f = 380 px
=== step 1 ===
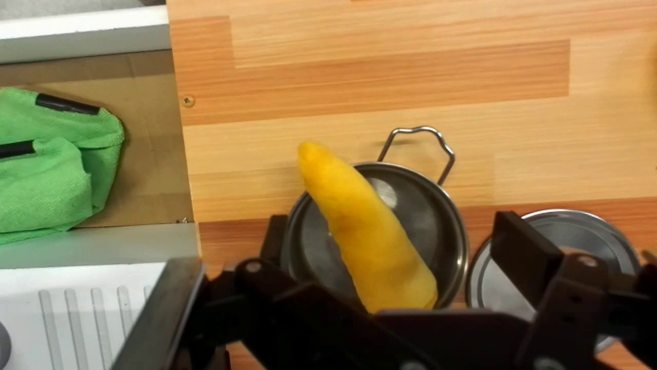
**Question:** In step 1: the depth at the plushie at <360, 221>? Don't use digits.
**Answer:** Eighteen centimetres

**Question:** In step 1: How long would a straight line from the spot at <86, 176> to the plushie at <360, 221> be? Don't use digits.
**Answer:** Twenty-four centimetres

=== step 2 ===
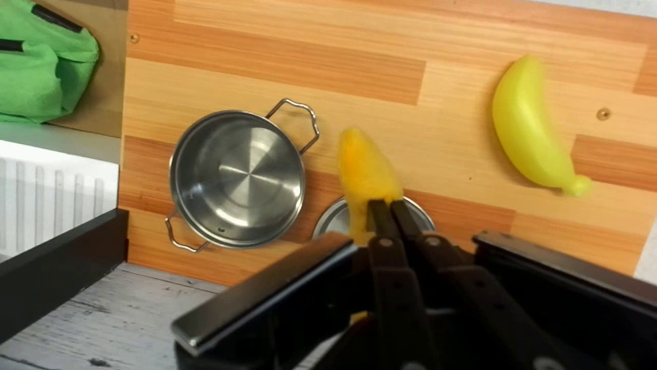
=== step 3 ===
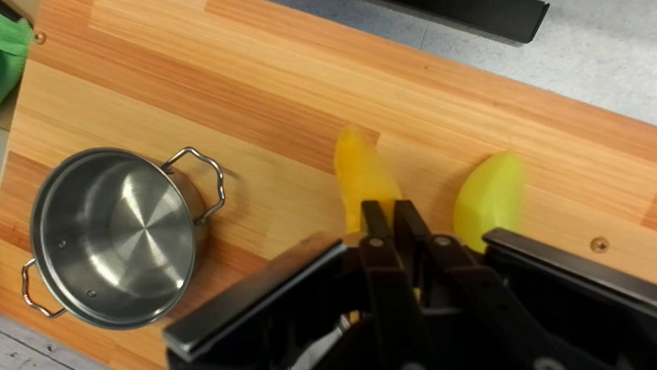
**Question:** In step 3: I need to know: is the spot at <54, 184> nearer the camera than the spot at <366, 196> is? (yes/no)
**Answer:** No

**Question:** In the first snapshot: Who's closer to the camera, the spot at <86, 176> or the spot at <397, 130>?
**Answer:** The spot at <397, 130>

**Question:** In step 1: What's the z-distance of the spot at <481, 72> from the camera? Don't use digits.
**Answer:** Twenty-two centimetres

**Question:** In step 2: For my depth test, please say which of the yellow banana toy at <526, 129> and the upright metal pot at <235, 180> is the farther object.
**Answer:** The upright metal pot

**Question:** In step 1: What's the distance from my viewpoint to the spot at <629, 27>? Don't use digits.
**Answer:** Twenty-one centimetres

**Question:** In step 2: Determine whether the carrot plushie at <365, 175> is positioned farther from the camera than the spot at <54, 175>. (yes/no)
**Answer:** No

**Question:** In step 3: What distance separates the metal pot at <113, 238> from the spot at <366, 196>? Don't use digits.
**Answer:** Seventeen centimetres

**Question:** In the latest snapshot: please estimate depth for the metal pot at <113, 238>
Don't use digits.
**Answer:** Twenty-four centimetres

